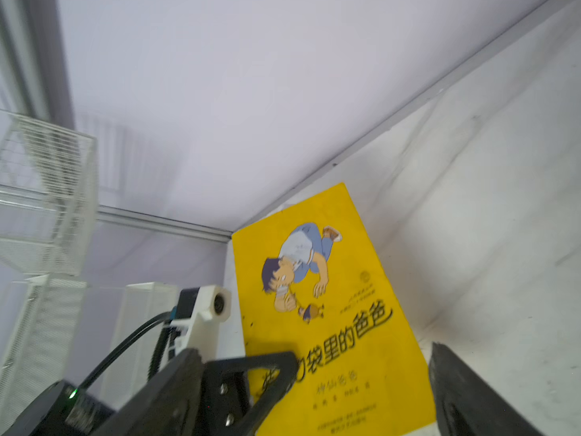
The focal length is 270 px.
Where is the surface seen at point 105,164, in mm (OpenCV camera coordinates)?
(-343, -95, 530)

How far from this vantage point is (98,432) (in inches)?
2.63

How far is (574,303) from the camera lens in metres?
0.164

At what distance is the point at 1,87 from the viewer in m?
0.360

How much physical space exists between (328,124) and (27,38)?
335mm

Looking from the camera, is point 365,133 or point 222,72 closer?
point 222,72

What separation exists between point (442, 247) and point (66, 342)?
27.05 inches

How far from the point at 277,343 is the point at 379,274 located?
10.7 cm

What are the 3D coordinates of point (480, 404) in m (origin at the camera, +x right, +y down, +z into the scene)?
(0.047, 0.043, 0.064)

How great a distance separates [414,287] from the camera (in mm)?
266

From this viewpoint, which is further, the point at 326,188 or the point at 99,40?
the point at 326,188

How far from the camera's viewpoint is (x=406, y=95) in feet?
1.110

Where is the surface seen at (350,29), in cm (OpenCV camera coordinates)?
(6.3, -18.2, 26.4)

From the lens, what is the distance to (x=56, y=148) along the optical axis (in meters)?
0.428

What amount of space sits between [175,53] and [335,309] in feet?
0.998

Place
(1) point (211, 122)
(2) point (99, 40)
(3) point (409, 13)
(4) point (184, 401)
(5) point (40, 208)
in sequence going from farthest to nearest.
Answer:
(5) point (40, 208)
(1) point (211, 122)
(2) point (99, 40)
(3) point (409, 13)
(4) point (184, 401)

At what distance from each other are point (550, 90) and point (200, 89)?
1.180ft

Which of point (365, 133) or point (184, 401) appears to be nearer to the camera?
point (184, 401)

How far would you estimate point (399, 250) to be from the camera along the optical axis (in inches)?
11.45

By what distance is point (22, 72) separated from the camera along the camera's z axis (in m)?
0.309

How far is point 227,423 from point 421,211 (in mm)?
248

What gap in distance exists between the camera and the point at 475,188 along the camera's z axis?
22.9 cm

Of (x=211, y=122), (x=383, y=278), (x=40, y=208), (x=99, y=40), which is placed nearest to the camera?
(x=383, y=278)
